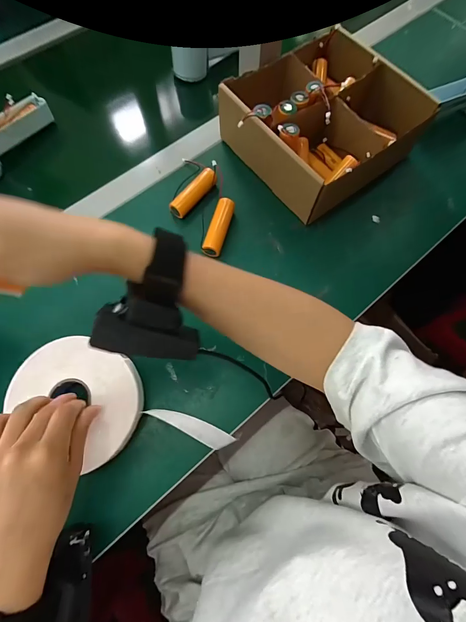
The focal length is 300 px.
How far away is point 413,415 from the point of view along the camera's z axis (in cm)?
18.5

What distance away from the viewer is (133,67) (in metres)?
0.612

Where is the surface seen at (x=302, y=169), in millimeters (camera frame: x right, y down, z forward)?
(74, -151, 324)

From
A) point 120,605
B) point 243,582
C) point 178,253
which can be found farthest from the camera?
point 120,605

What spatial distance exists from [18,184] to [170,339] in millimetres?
409

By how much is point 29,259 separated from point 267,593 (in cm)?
25.9

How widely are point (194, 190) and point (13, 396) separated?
0.956 feet

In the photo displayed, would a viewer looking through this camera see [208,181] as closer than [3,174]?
Yes

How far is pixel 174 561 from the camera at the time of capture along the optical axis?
1.333ft

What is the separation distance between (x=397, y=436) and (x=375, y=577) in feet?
0.248

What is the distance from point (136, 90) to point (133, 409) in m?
0.679

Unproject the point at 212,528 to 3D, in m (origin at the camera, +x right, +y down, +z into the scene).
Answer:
(-0.025, 0.271, 0.378)

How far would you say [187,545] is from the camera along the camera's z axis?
364mm

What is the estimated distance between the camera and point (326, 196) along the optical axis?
1.117 ft

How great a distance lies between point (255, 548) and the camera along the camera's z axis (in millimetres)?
285

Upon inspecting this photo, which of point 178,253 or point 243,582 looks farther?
point 243,582

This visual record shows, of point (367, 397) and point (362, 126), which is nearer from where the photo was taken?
point (367, 397)

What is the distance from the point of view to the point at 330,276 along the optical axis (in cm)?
36.4

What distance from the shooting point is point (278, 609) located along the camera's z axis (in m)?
0.192

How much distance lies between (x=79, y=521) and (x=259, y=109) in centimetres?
45.3

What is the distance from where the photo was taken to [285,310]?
22.9 cm

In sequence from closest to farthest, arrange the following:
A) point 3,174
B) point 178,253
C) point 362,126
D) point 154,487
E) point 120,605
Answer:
point 178,253 → point 154,487 → point 362,126 → point 3,174 → point 120,605

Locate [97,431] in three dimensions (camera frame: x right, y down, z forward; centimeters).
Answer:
(-12.5, 11.2, 28.1)
